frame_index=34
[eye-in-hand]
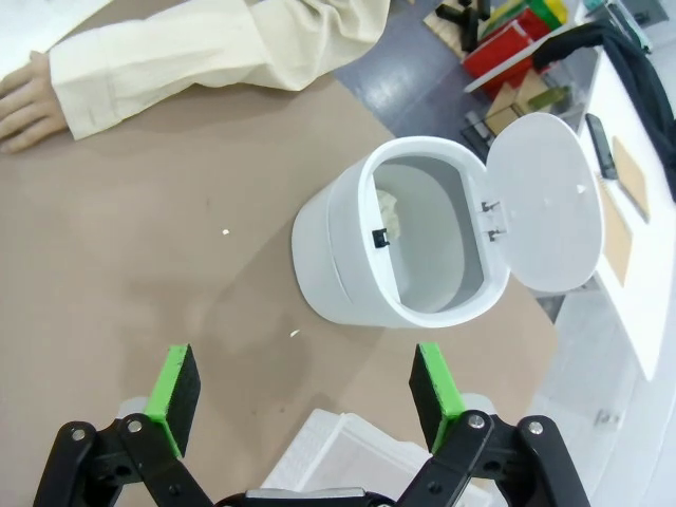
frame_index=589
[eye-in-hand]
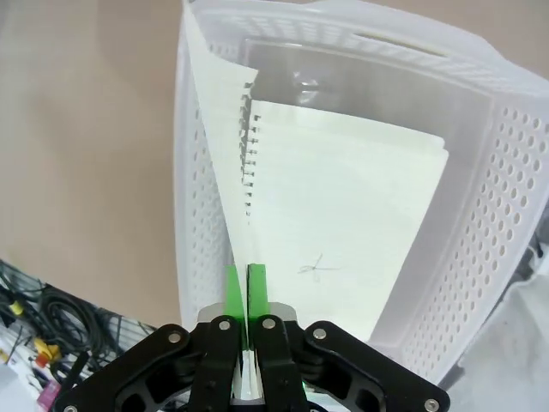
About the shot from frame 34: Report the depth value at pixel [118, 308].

Close to 27.8 cm.

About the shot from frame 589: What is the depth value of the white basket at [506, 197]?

It's about 16.2 cm away.

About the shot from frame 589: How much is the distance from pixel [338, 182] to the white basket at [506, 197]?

Estimated: 12.1 cm.

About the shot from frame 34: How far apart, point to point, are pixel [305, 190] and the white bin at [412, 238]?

They're about 11.3 cm apart.

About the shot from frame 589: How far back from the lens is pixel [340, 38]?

Roughly 15.4 cm from the viewpoint.

